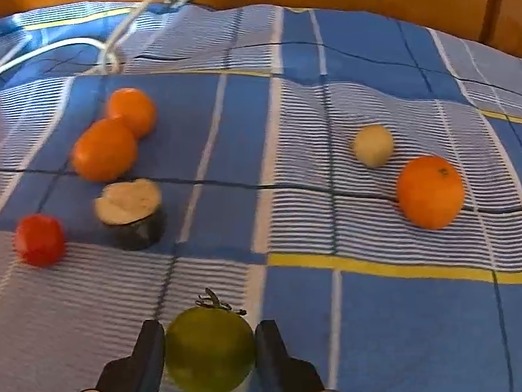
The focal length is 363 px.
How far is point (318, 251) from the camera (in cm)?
17.3
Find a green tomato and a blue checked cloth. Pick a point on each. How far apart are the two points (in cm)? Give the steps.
Green tomato: pixel (209, 351), depth ~ 11.5 cm
Blue checked cloth: pixel (422, 341), depth ~ 13.8 cm
Difference across the image ~ 9.6 cm
Depth difference = 13.8 - 11.5 = 2.3 cm
Total distance = sqrt(difference across the image**2 + depth difference**2) = sqrt(9.6**2 + 2.3**2) = 9.9 cm
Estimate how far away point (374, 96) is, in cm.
23.6
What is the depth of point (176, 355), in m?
0.117
